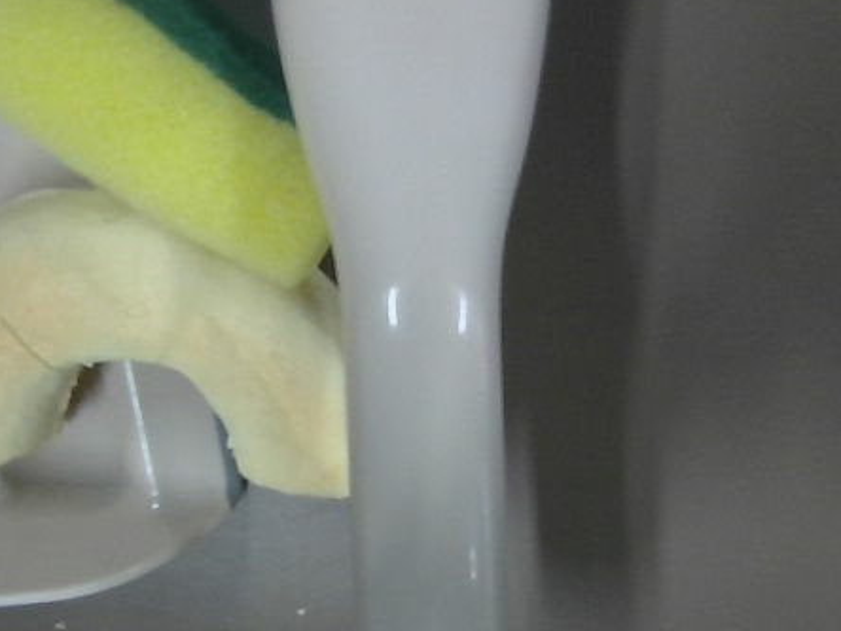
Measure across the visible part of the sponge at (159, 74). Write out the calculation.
Physical size ≈ 3.6 cm
Endpoints: (87, 176), (208, 7)
Apparent size = √((208 − 87)² + (176 − 7)²) = 208 px
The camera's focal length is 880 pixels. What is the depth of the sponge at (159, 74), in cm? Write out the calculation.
Distance = focal length × physical size / apparent size = 880 × 3.6 / 208 = 15.2 cm
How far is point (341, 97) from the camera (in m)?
0.113
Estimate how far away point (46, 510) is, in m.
0.213
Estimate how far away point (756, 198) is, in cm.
16.7
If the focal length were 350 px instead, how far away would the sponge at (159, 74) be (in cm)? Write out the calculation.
Distance = focal length × physical size / apparent size = 350 × 3.6 / 208 = 6.1 cm
